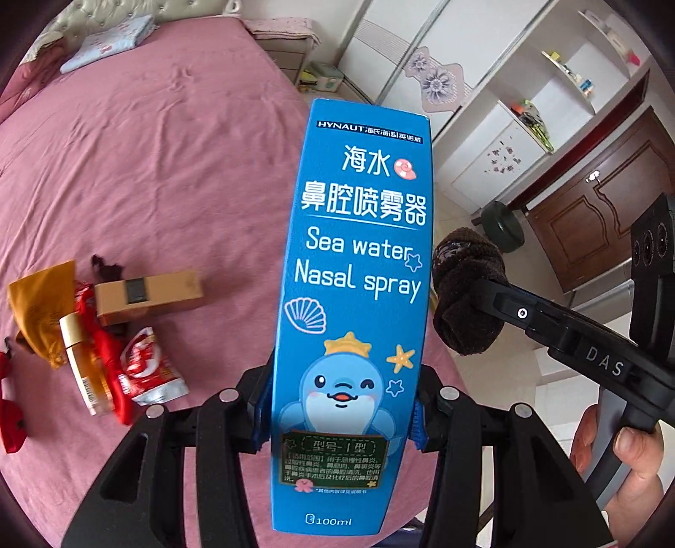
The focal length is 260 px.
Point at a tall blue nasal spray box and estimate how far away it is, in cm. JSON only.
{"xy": [359, 295], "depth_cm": 7.4}
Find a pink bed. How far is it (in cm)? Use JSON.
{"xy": [168, 168], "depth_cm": 33.9}
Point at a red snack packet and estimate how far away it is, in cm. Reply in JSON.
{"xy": [145, 371], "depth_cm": 20.2}
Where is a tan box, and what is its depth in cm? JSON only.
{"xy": [147, 292], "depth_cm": 22.0}
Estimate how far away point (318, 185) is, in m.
0.076
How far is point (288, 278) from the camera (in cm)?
7.4
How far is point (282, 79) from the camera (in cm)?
57.6
